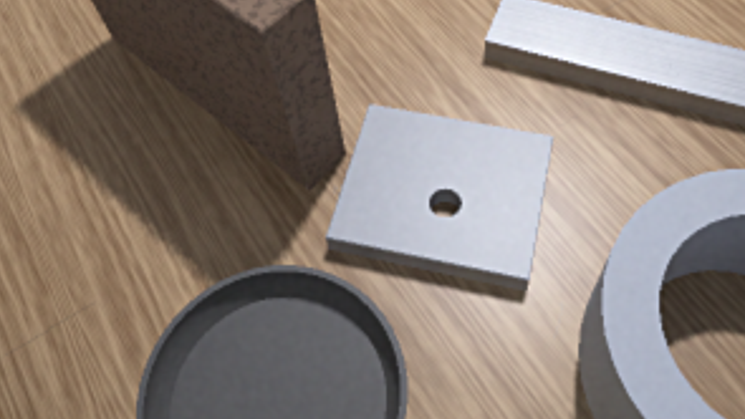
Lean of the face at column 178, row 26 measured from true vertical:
0°
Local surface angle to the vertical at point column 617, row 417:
0°
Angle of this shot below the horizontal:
62°
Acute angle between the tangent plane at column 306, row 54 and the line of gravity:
0°
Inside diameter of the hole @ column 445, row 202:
13 millimetres
